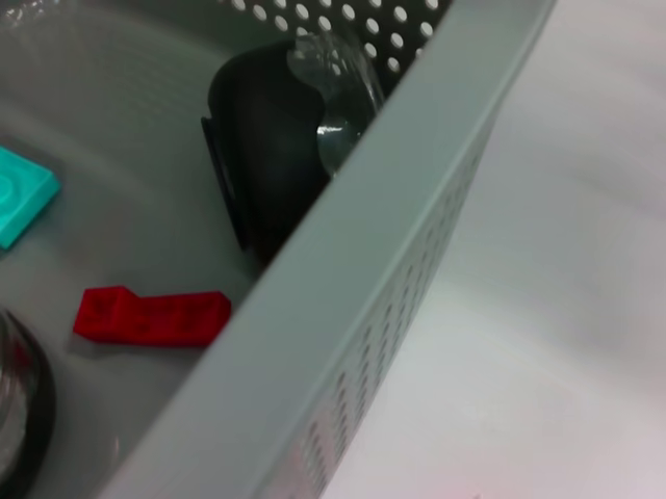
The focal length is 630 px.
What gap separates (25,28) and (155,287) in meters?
0.139

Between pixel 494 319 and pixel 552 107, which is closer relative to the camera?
pixel 494 319

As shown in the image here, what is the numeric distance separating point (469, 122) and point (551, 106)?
21.3 cm

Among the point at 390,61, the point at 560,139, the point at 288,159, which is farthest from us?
the point at 560,139

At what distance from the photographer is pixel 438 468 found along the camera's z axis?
199 millimetres

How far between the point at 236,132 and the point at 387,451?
0.109 m

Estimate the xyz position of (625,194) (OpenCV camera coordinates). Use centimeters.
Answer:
(11.2, -2.2, 24.0)

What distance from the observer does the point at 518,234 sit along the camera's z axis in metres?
0.234

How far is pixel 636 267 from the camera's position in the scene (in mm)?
227

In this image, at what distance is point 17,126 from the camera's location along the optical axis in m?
0.258

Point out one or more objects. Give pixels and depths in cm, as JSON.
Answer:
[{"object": "red block", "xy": [151, 315], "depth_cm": 21.0}]

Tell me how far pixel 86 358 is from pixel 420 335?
11.3 cm

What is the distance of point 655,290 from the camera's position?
0.731ft

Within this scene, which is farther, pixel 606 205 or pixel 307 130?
pixel 606 205

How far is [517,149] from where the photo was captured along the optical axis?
25.1cm

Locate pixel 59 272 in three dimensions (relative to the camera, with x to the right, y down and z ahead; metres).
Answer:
(-0.096, 0.007, 0.230)

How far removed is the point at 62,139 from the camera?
25.5 centimetres

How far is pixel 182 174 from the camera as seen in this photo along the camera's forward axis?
0.247m
